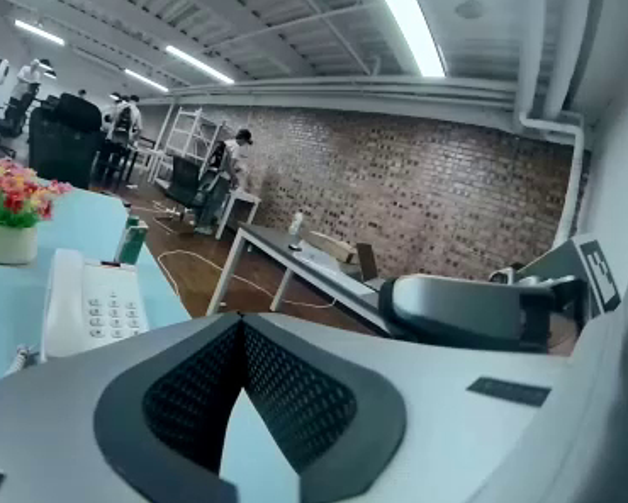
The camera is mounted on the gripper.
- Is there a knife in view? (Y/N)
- N
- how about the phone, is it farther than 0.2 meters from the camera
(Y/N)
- Y
